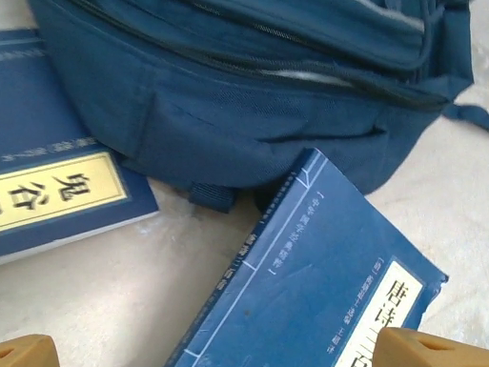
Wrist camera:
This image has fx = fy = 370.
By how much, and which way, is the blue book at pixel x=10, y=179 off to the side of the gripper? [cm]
Around 9.9cm to the left.
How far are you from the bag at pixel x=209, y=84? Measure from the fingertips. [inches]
4.8in, roughly.
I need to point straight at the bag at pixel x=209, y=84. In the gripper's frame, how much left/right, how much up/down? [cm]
Shift 0.1cm to the left and 4.9cm up.
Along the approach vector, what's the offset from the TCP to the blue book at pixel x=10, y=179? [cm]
Around 9.9cm forward.
